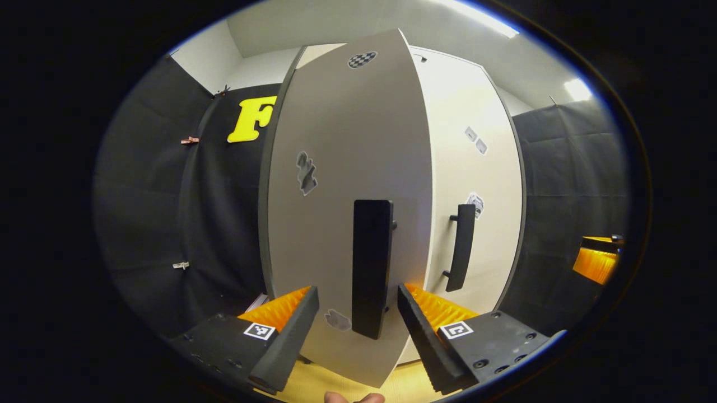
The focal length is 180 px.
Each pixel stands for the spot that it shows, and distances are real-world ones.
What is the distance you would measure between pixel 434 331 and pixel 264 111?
1.101m

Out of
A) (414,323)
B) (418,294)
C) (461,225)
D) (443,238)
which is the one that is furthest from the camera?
(443,238)

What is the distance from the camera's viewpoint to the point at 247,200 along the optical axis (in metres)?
0.730

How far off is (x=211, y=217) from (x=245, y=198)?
22.8 cm

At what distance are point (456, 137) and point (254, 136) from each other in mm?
894

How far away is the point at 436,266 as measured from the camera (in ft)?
0.713

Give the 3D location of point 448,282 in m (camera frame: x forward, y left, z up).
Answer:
(0.179, -0.111, -0.108)

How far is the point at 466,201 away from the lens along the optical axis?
9.02 inches

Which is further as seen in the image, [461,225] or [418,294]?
[461,225]

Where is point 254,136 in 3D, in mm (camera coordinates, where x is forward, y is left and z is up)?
(742, 524, 395)

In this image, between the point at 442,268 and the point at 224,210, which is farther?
the point at 224,210

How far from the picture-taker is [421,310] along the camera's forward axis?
98 millimetres

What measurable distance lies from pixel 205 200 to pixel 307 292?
2.927 feet

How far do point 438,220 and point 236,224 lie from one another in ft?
2.773

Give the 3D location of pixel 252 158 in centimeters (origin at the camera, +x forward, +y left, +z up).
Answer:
(73.9, 51.2, 25.4)

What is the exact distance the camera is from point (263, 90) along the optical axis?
2.477ft

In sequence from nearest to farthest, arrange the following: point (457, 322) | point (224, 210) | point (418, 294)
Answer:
1. point (457, 322)
2. point (418, 294)
3. point (224, 210)

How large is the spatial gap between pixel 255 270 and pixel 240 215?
309 mm

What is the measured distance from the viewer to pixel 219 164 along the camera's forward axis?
0.686 meters

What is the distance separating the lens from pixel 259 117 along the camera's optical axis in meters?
0.748

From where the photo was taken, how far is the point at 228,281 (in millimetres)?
671

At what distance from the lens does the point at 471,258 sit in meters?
0.232

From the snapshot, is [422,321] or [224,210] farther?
[224,210]
